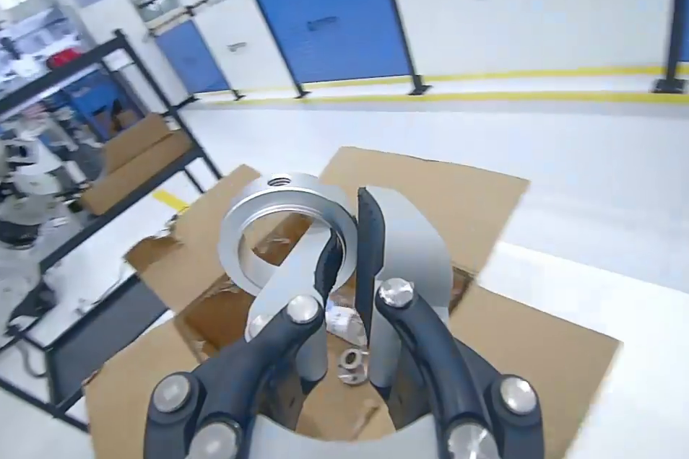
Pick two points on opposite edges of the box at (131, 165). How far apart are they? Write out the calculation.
Physical span ≈ 13.2 cm
Edges: (111, 139), (144, 182)
Span in pixels = √((144 − 111)² + (182 − 139)²) = 54 px
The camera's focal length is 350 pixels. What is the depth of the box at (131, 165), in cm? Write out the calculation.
Depth = focal length × physical span ÷ span in pixels = 350 × 13.2 ÷ 54 = 85.6 cm
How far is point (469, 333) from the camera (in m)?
0.287
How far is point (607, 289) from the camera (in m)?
0.432
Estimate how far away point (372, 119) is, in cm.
252.1
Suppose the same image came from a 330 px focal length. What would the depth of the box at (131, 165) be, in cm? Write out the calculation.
Depth = focal length × physical span ÷ span in pixels = 330 × 13.2 ÷ 54 = 80.7 cm
